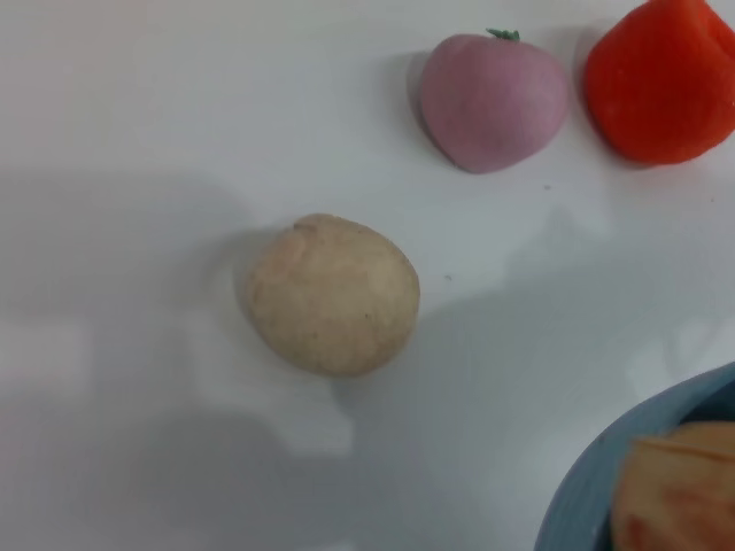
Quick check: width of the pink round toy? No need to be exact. 6 cm
